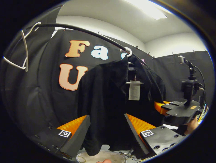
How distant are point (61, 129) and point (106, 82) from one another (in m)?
0.264

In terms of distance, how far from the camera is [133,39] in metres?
1.708

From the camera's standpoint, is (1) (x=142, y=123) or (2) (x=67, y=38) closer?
(1) (x=142, y=123)

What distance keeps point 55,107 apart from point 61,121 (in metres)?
0.233

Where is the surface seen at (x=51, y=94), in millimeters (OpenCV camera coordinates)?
(-693, 175, 661)

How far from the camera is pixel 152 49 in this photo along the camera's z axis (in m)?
1.724

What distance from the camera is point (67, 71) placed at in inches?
28.86

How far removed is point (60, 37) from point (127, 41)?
158.5 cm

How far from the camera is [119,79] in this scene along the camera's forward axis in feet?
0.902

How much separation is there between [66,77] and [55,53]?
1.373 ft

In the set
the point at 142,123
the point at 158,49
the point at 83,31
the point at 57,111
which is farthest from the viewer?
the point at 158,49

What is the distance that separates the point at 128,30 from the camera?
1.609 m

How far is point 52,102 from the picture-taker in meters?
0.662

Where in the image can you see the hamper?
[100, 157]

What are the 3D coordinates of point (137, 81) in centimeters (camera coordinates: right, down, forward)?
(13.1, 0.0, 30.9)

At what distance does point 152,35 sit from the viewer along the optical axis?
1.645m

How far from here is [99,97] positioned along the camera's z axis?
30.1cm

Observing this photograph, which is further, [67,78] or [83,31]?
[67,78]
